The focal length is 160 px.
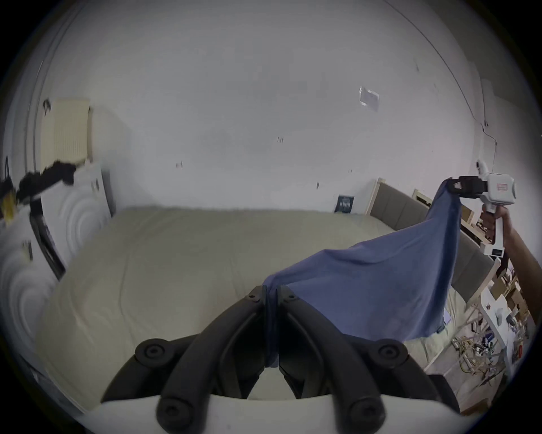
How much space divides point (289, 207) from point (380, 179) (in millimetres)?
863

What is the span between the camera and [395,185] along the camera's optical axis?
132.4cm

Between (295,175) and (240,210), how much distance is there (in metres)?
0.449

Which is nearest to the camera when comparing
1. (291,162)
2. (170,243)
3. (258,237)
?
(170,243)

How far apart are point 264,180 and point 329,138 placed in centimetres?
55.5

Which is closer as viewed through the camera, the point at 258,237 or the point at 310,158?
the point at 258,237

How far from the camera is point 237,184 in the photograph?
1036mm

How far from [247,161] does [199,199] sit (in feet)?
1.349

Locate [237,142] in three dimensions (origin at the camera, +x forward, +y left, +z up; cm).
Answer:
(91.0, 20.8, 46.4)

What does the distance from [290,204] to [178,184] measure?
0.808m

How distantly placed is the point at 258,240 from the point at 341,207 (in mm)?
875

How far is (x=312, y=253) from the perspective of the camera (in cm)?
72.6

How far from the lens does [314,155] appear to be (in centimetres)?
104.6

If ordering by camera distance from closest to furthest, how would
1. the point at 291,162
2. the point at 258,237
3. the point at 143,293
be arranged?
1. the point at 143,293
2. the point at 258,237
3. the point at 291,162

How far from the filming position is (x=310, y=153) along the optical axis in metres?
1.033

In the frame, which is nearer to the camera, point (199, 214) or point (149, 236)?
point (149, 236)

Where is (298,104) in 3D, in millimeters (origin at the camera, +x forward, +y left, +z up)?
(855, -173, 726)

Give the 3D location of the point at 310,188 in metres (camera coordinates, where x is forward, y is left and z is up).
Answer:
(1.157, -0.289, 0.218)

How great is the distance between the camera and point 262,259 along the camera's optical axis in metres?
0.646

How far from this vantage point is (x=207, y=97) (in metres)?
0.733

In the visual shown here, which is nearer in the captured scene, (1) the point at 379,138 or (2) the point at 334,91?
(2) the point at 334,91

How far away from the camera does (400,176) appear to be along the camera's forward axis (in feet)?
4.229

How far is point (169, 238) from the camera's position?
657mm
